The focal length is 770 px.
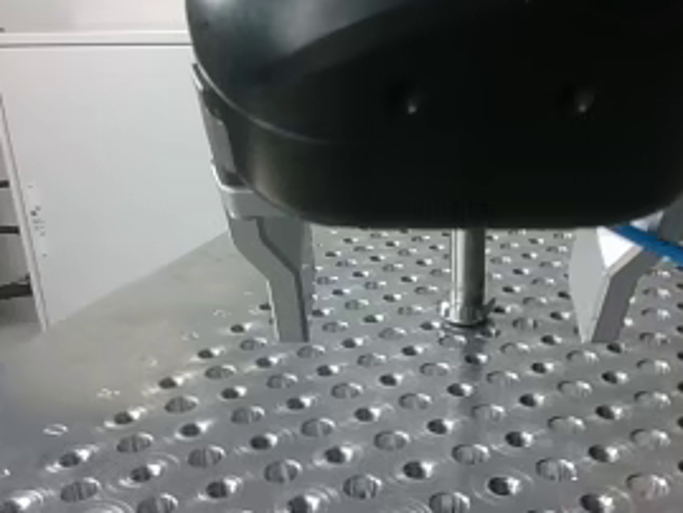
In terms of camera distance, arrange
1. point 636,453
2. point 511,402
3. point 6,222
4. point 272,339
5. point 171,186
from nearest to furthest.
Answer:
point 636,453, point 511,402, point 272,339, point 171,186, point 6,222

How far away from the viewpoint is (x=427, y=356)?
9.17 inches

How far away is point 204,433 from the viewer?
0.198m

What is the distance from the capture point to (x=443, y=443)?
7.39 inches

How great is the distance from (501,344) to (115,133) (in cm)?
130.3

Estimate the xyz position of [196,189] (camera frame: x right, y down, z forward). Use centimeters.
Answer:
(-25.8, -12.0, 140.6)

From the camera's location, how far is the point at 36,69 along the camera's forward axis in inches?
57.24

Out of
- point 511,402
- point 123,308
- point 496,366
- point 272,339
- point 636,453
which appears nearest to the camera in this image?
point 636,453

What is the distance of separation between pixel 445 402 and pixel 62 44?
1.378 metres

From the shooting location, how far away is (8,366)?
0.240 meters

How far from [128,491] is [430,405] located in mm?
79

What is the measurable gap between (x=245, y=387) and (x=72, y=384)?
5.0 centimetres

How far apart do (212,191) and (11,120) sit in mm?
433

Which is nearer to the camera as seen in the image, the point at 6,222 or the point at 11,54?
the point at 11,54

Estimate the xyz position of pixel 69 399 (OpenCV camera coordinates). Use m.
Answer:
(-0.075, 0.040, 0.218)

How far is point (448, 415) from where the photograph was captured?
0.200 m

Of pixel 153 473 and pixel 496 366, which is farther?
pixel 496 366

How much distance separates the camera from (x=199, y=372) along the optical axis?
23.0 centimetres

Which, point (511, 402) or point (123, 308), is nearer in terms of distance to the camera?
point (511, 402)

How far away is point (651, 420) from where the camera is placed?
0.193 metres

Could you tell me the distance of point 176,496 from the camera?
17.3cm

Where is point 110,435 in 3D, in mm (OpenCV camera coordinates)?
(-59, 46, 199)

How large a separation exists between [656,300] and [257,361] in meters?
0.141
